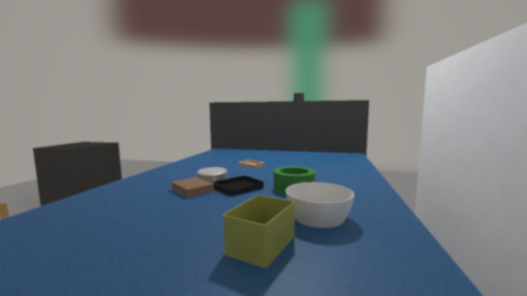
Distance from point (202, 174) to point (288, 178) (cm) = 24.2
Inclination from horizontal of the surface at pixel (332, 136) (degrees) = 90
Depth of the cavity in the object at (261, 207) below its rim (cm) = 5.8
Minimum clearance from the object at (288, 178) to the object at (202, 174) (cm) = 14.2
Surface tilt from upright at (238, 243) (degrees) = 0
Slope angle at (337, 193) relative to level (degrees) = 76
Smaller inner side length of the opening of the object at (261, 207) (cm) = 6.7
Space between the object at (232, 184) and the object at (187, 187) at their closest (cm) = 1.2
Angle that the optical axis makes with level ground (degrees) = 8
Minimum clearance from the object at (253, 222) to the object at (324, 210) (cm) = 3.0
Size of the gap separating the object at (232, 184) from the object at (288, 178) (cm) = 2.6
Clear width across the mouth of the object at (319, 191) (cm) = 12.4
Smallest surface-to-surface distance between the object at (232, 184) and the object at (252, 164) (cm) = 17.0
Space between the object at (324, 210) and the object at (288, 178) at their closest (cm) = 7.0
